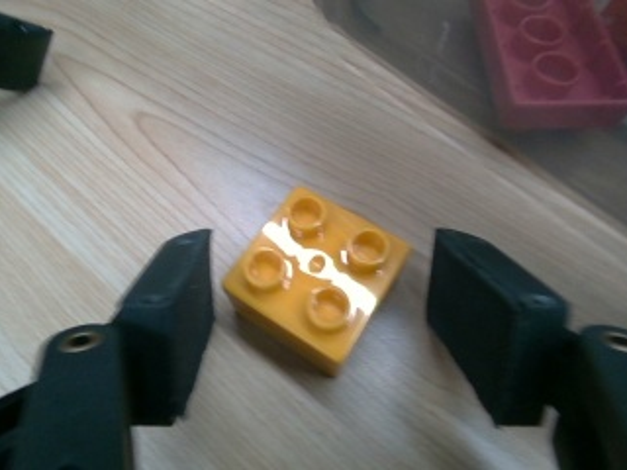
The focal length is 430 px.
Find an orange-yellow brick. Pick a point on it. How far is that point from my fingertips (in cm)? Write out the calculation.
Where the fingertips would meet: pixel (320, 267), depth ~ 11.2 cm
Orange-yellow brick: pixel (310, 279), depth ~ 9.4 cm
Ahead = object depth - fingertip depth = 9.4 - 11.2 = -1.8 cm
Right of the fingertips ~ -0.4 cm
Down from the fingertips ~ 0.1 cm
Total distance = sqrt(ahead**2 + right**2 + down**2) = sqrt((-1.8)**2 + (-0.4)**2 + 0.1**2) = 1.8 cm
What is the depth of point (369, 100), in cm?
14.0
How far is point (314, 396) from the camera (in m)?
0.100
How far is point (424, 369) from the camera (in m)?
0.101
